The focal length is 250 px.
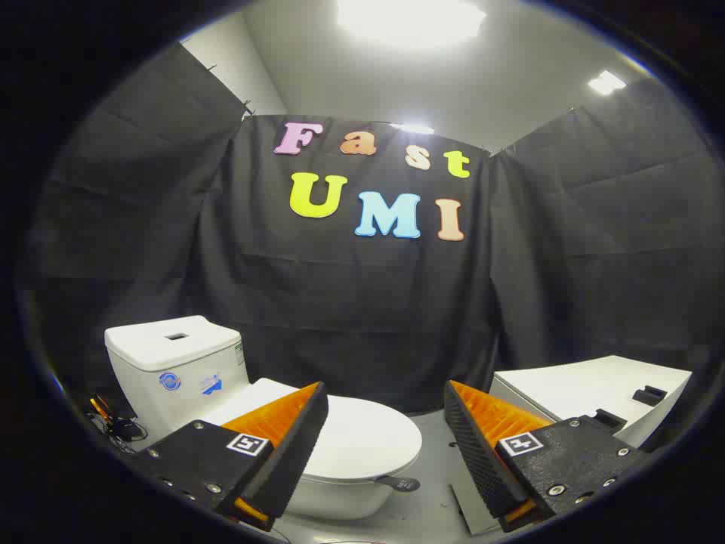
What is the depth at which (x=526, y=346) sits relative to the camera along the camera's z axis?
36.62 inches

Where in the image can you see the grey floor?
(431, 498)

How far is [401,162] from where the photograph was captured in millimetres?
1289

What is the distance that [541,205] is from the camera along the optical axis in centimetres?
96.0

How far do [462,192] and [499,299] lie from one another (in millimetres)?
754

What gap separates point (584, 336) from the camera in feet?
2.170

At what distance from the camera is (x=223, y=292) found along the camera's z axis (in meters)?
1.084

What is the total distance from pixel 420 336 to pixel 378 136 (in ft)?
4.435

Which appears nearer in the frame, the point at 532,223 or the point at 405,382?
the point at 532,223

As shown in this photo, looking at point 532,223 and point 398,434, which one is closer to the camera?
point 398,434

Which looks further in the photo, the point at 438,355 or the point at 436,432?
the point at 438,355

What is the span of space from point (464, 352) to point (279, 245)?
118.3 centimetres

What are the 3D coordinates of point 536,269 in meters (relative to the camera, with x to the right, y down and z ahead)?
(0.828, -0.024, 0.977)

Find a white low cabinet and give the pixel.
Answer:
(582,389)

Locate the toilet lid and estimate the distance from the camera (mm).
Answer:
[363, 441], 375 mm

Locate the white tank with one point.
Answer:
(174, 363)

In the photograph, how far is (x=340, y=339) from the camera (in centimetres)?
118.0

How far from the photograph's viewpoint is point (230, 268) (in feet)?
3.653

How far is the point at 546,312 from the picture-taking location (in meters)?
0.886

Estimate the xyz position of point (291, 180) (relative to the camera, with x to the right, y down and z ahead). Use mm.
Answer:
(-381, -543, 1185)

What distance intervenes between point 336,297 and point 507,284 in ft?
2.850
